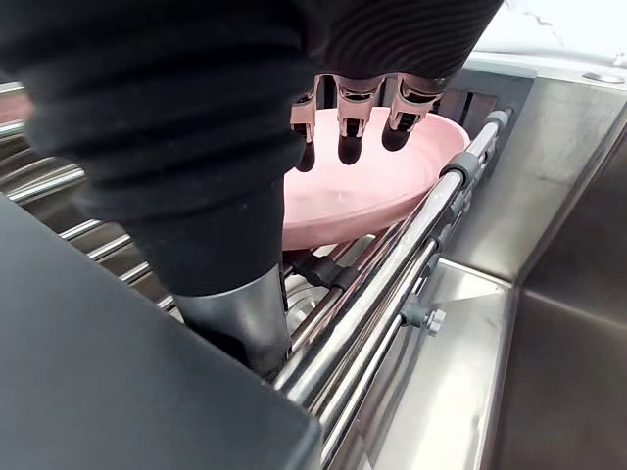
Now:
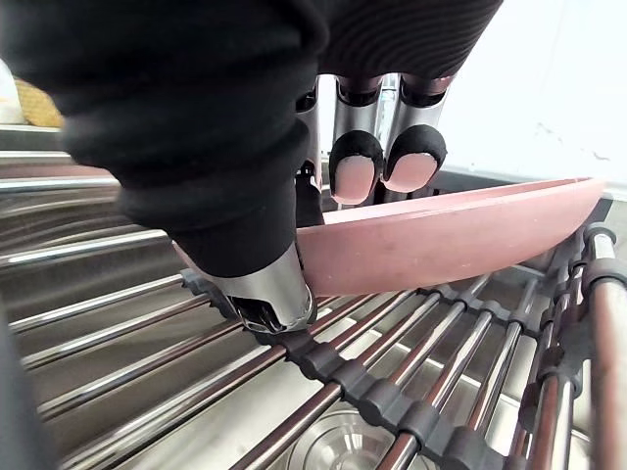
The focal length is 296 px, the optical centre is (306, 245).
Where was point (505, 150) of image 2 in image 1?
hidden
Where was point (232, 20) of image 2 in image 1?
on the gripper
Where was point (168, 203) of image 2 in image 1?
on the gripper
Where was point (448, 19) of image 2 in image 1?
on the gripper
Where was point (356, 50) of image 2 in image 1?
on the gripper
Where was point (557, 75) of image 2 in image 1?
out of view
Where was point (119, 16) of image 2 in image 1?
on the gripper
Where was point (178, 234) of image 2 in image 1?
on the gripper
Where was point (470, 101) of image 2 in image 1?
out of view
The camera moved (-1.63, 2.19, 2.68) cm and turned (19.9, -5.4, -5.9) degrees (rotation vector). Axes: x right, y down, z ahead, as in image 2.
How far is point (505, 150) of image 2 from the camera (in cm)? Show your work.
Match in image 1: hidden, so can't triangulate
Depth by eye ≈ 36.7 cm
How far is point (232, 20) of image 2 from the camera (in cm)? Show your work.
Match in image 1: it moves with the camera, so can't triangulate
Depth by eye ≈ 4.0 cm
